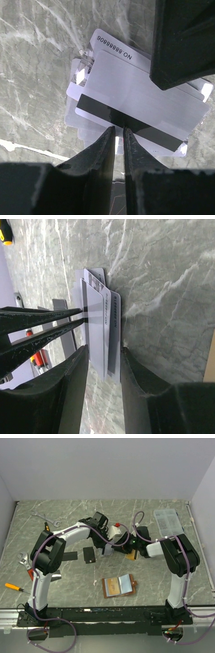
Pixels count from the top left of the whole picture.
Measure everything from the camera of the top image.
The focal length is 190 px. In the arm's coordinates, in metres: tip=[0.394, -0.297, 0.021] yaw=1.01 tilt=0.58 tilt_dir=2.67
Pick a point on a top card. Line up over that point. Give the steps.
Top card: at (135, 108)
Where the gripper would land: (120, 127)
Gap right in the image ≈ 0.012 m
Gap up in the image ≈ 0.020 m
Image right, in the arm's axes = (cos(yaw), sin(yaw)) = (cos(1.01), sin(1.01)) = (0.532, 0.847)
Image up, in the arm's axes = (-sin(yaw), cos(yaw)) = (-0.847, 0.532)
Move = gap right * image right + gap up * image up = 0.012 * (0.532, 0.847) + 0.020 * (-0.847, 0.532) = (-0.011, 0.021) m
Target = tip + move = (0.394, -0.297) + (-0.011, 0.021) = (0.383, -0.276) m
Distance to move = sqrt((-0.011)^2 + 0.021^2) = 0.024 m
Lined up already (within 0.02 m)? 0.024 >= 0.02, so no
